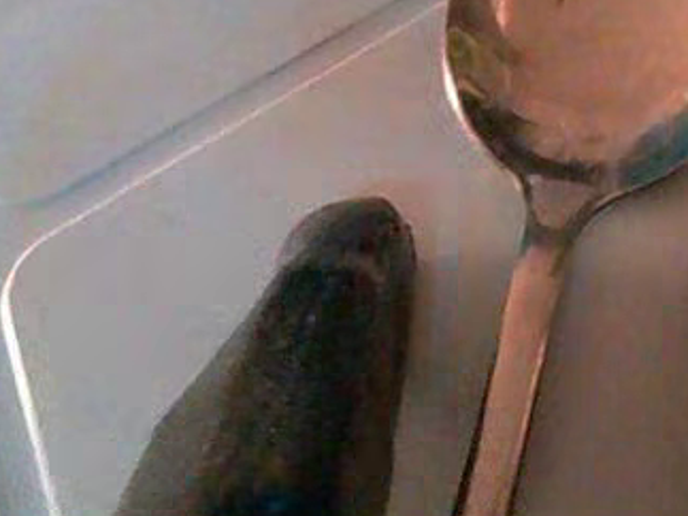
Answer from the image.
(1) Find the distance between the metal spoon seen at (x=597, y=54) and the camera.
Solution: Maybe 10.7 cm.
(2) Compute the depth difference, the spot at (x=58, y=141) minus the spot at (x=676, y=244).
Solution: The spot at (x=58, y=141) is farther by 2.0 cm.
(3) dist the metal spoon seen at (x=597, y=54) to the spot at (x=56, y=246)?
Solution: They're about 7.4 cm apart.
(4) How far does the camera sit from the spot at (x=292, y=20)?
Solution: Estimated at 12.5 cm.
(5) the depth at the spot at (x=508, y=233)?
Solution: Close to 10.5 cm.
